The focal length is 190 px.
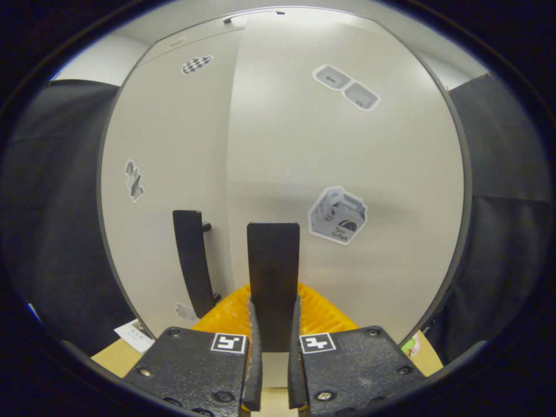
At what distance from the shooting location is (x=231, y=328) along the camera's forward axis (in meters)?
0.072

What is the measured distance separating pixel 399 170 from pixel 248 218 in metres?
0.143

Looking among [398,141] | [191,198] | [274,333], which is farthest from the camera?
[191,198]

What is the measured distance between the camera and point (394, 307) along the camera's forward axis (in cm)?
15.5

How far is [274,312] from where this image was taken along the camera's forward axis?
10.5 cm

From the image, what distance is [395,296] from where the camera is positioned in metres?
0.152

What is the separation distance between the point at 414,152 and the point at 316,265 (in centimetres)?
15.1

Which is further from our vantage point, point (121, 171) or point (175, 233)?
point (121, 171)

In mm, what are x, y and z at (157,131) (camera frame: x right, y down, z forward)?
(-147, -110, 175)

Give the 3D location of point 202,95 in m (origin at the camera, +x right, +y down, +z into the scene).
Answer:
(-0.086, -0.151, 0.166)

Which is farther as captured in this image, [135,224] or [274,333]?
[135,224]

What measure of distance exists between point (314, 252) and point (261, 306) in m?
0.070

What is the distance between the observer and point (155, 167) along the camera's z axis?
0.589 ft

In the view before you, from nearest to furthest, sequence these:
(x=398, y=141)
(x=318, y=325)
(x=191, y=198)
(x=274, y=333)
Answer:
(x=318, y=325) → (x=274, y=333) → (x=398, y=141) → (x=191, y=198)

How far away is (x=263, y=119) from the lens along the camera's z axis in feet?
0.466

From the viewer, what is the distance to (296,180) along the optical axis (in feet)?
0.481

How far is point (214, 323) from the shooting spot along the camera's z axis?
75 millimetres

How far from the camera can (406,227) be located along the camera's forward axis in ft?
0.465

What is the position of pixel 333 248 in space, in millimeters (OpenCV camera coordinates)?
(48, 39, 151)

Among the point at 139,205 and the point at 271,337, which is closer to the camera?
the point at 271,337

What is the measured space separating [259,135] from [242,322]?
15.2cm

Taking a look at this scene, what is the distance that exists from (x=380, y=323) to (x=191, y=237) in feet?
0.797

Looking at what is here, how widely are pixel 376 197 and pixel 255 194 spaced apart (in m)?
0.102
